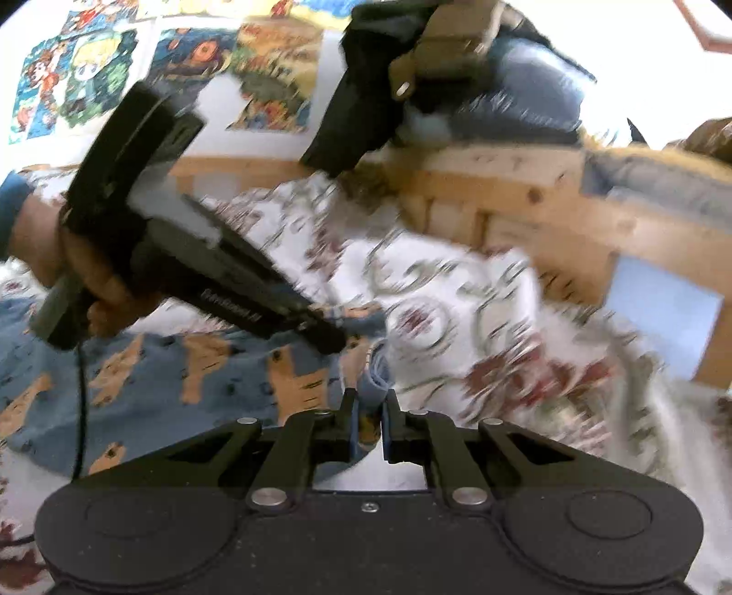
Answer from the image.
Operator: What's the spatial distance between pixel [553, 547] and the pants at [192, 366]? Use meters. Roughly is fine.
Robot: My estimate is 0.27 metres.
Operator: Note to self: check how much farther pixel [379, 35] is from the camera than pixel [178, 337]. Use meters. Roughly is fine.
Robot: 0.20 metres, approximately.
Operator: How far does pixel [463, 107] lie from the point of view of this shot? Use meters. Roughly is fine.
Robot: Roughly 0.49 metres from the viewpoint.
Operator: Pixel [553, 547] vs the pants at [192, 366]: is the first one nearer the camera? Return a boolean.
Robot: true
